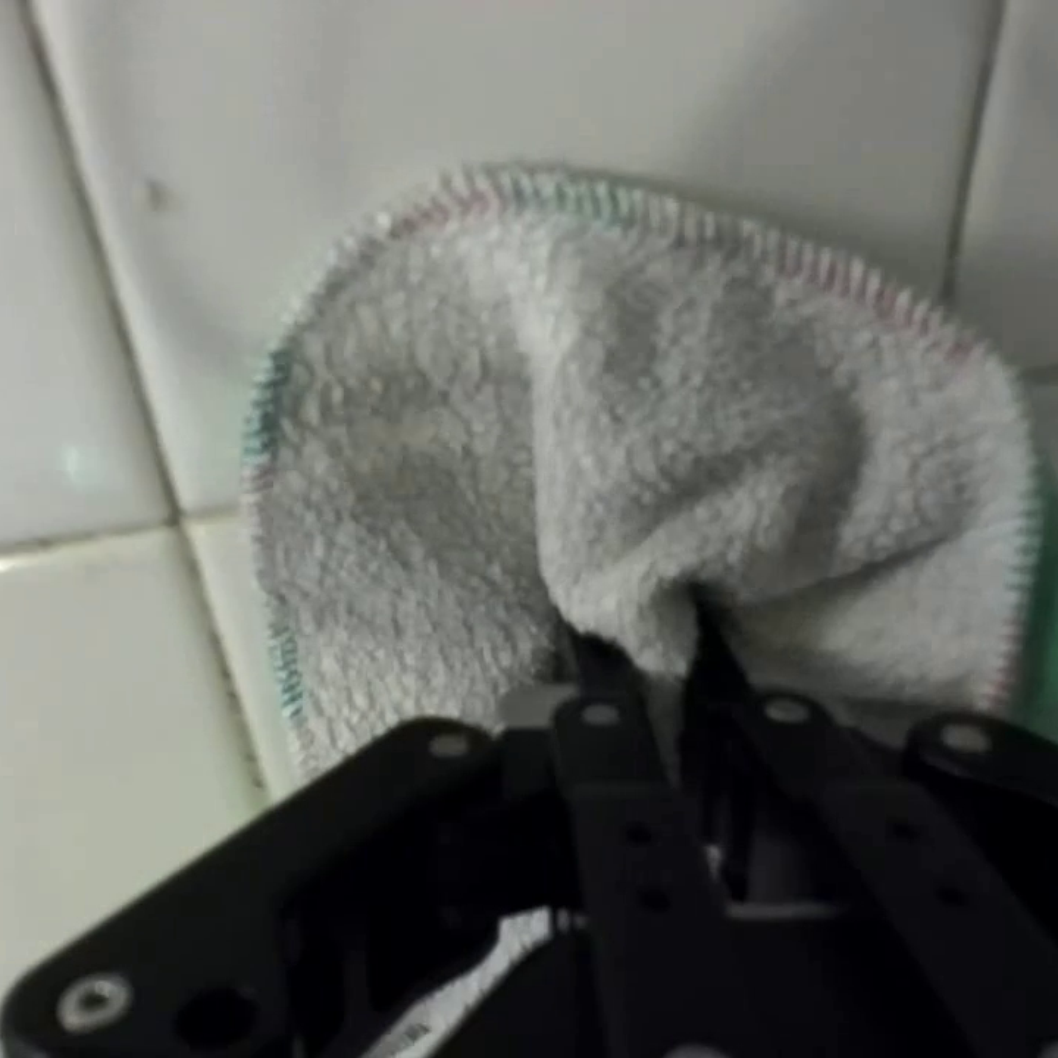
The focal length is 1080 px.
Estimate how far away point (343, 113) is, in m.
0.123
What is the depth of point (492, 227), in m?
0.132
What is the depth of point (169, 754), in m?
0.174
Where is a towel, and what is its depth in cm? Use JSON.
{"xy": [617, 409], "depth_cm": 14.3}
